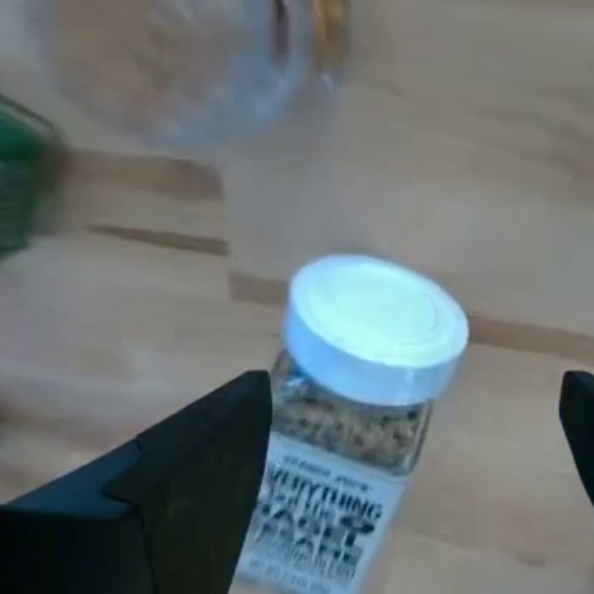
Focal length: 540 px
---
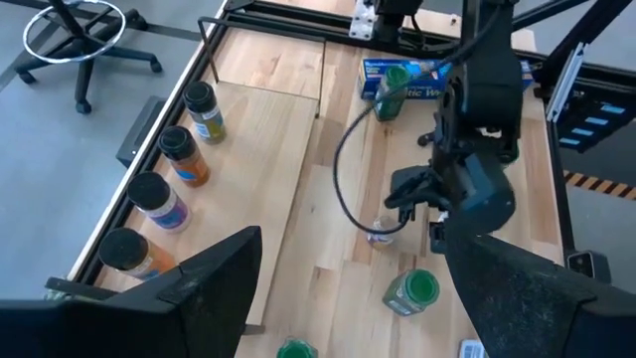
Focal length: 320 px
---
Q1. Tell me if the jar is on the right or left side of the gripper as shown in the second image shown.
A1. left

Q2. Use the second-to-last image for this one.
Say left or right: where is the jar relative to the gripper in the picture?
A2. left

